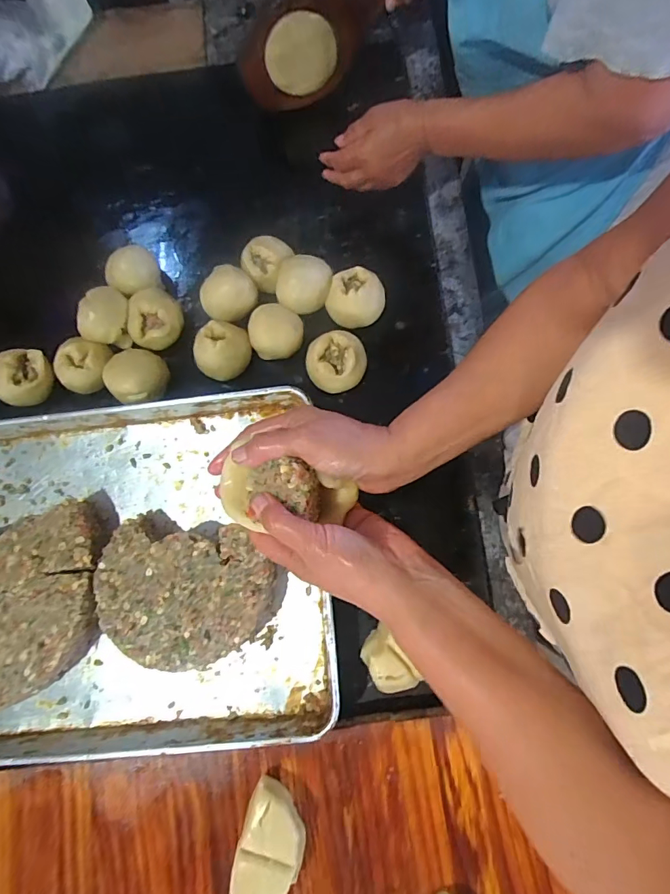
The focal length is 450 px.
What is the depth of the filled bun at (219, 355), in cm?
60.2
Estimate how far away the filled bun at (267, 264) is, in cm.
62.6
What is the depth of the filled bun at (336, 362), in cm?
59.6
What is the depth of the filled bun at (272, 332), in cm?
61.3
